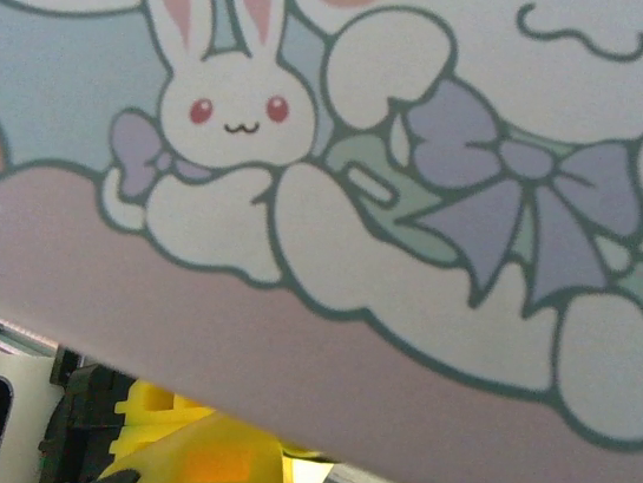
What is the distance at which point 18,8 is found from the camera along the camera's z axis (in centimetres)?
5.9

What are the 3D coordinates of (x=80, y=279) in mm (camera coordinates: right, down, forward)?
(-29, 5, 56)

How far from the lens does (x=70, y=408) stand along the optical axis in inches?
5.98

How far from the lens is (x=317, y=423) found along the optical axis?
5.1cm

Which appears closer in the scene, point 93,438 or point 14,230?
point 14,230

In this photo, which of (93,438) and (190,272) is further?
(93,438)

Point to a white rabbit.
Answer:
(233,105)

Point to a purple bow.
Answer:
(520, 194)

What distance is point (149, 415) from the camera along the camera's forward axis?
0.137 meters

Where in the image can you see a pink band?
(143, 294)

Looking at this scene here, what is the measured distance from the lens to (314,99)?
0.055 m

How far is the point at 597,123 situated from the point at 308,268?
0.037 metres

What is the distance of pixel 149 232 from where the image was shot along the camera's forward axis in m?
0.056

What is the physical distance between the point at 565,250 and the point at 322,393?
1.24 inches

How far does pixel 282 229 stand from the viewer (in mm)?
54

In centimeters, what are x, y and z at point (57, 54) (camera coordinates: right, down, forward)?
(-3.3, -2.3, 5.8)

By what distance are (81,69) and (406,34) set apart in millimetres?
40

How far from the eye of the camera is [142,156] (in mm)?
57

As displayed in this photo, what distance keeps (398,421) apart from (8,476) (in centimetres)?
17.2

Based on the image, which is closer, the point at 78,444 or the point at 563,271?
the point at 563,271
